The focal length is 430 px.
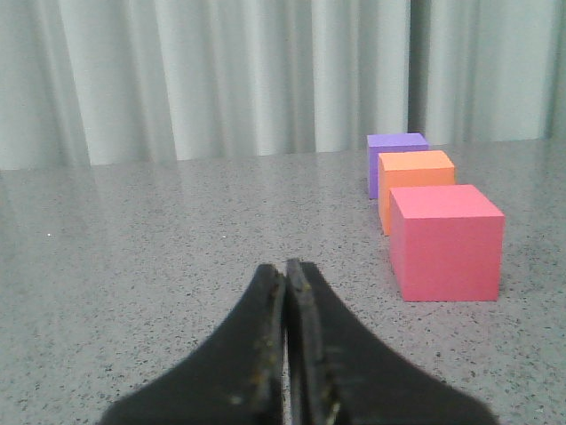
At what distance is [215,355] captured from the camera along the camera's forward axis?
0.235 ft

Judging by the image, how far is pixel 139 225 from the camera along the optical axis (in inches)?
18.06

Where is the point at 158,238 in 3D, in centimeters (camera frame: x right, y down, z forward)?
(-12.0, 2.5, 42.3)

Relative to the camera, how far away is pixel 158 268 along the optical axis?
0.366 metres

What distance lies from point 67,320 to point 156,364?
3.57 inches

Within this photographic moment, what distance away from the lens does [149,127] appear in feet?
2.403

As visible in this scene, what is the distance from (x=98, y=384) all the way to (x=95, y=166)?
0.546 m

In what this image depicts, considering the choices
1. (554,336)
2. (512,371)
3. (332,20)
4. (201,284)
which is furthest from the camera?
(332,20)

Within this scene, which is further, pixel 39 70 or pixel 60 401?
pixel 39 70

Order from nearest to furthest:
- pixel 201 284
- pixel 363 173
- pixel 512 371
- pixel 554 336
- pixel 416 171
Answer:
pixel 512 371 < pixel 554 336 < pixel 201 284 < pixel 416 171 < pixel 363 173

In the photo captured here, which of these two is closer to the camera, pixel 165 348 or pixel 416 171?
pixel 165 348

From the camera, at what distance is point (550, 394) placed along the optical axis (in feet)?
0.706

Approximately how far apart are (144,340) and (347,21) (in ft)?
1.811

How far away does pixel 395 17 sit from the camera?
2.076 ft

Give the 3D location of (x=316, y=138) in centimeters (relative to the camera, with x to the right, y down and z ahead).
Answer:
(5.5, -12.1, 70.7)

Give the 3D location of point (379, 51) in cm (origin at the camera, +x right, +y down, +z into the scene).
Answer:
(14.9, -24.7, 66.0)

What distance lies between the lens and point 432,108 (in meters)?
0.685

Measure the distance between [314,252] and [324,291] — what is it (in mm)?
274

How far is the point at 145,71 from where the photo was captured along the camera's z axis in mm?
696

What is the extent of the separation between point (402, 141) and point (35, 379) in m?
0.388

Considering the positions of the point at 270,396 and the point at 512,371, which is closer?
the point at 270,396

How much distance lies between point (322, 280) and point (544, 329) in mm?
218

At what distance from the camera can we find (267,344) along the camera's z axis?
0.076 meters
